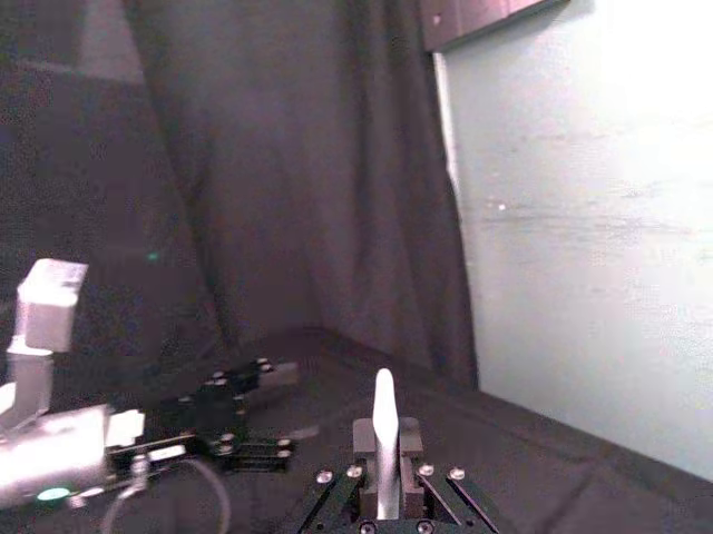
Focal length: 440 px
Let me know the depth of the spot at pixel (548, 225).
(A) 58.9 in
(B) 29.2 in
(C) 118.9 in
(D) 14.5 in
B

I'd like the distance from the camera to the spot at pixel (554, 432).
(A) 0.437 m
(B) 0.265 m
A

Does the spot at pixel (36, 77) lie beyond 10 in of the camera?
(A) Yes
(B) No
A

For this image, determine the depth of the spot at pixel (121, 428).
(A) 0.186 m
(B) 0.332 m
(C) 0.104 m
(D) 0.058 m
B

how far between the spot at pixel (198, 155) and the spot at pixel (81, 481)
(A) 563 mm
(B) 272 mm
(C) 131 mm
A

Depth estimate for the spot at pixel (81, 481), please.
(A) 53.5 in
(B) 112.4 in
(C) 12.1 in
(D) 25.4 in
C

